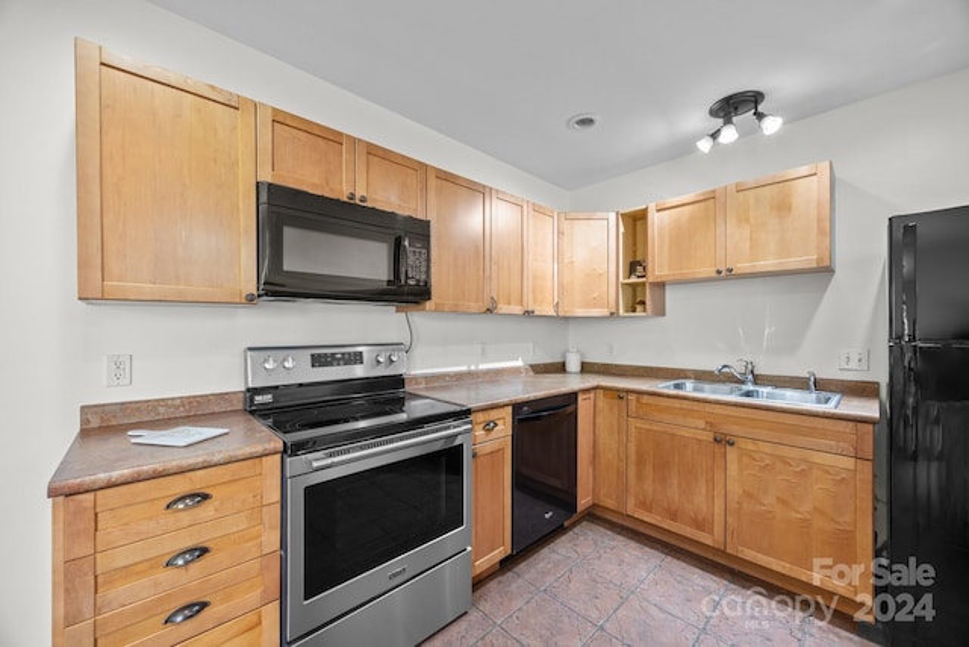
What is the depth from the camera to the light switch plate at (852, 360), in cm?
223.6
